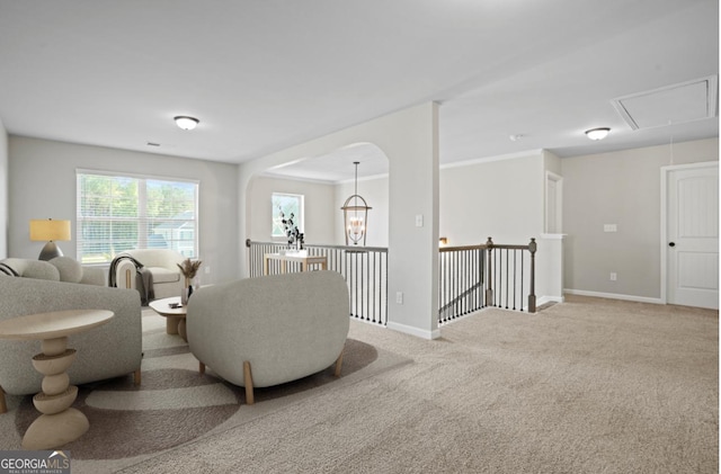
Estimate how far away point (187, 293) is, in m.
3.46
